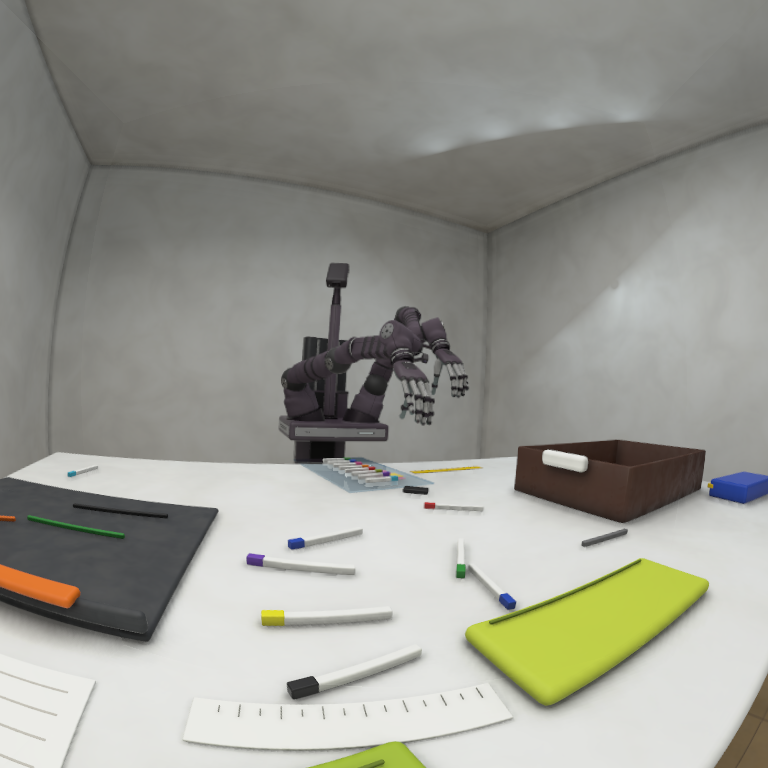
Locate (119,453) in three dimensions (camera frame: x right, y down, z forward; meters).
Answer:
(-1.851, 0.486, 2.229)

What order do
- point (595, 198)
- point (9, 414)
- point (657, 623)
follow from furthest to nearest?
1. point (595, 198)
2. point (9, 414)
3. point (657, 623)

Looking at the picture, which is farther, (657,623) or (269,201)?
(269,201)

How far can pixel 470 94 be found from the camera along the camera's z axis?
5.296 feet

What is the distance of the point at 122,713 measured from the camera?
0.171 meters

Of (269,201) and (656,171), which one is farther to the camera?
(269,201)

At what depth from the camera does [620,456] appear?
1242 millimetres

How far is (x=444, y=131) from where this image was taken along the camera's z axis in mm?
1985

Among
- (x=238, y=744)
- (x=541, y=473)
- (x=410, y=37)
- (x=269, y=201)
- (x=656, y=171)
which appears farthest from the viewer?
(x=269, y=201)

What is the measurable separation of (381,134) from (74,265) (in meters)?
2.319

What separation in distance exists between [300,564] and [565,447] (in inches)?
36.91

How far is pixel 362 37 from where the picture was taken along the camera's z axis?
1255 mm

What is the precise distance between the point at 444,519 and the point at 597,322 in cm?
217.3

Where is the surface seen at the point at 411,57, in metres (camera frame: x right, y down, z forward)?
(0.132, -1.565, 1.380)

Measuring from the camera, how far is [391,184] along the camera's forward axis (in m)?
2.714

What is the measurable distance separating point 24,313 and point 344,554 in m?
2.402

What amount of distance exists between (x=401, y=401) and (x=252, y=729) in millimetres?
2936

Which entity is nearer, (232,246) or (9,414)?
(9,414)

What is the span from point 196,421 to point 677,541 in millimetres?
2686

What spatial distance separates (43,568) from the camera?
1.027 ft

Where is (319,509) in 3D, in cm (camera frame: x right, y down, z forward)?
(-14.0, 27.2, 79.9)

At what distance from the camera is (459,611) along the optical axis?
41.0cm

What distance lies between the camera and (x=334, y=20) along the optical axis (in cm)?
114.3
